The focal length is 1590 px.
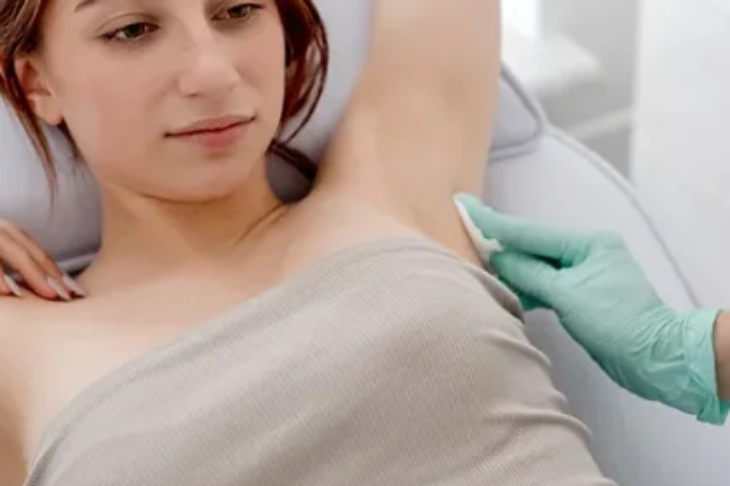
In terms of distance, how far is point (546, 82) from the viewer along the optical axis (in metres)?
2.05

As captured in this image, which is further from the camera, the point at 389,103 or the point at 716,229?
the point at 716,229

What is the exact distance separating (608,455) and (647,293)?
0.14 meters

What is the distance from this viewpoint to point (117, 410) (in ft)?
3.67

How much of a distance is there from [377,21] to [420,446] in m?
0.42

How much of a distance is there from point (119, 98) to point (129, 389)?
21cm

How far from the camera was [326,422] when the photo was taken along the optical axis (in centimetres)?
110

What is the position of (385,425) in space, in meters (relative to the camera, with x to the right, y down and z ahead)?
(0.01, 0.13, 1.11)

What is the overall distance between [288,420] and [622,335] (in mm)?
301

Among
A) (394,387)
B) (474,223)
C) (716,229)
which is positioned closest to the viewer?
(394,387)

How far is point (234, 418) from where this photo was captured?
1.10m

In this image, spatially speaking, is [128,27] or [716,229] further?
[716,229]

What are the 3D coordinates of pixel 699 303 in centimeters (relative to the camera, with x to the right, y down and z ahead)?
(29, 5, 141)

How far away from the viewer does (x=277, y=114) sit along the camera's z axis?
1228 millimetres

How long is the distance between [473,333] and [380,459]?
0.38 feet

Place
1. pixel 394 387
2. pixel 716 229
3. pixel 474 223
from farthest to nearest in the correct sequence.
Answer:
pixel 716 229 > pixel 474 223 > pixel 394 387

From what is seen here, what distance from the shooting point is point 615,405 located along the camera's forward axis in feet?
4.38

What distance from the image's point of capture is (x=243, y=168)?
1.21m

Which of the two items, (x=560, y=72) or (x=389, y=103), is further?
(x=560, y=72)

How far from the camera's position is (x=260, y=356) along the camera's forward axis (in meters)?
1.13

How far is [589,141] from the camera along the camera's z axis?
2267 mm

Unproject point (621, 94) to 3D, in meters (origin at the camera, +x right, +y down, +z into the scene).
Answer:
(0.37, -0.21, 2.27)

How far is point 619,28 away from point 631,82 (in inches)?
3.9
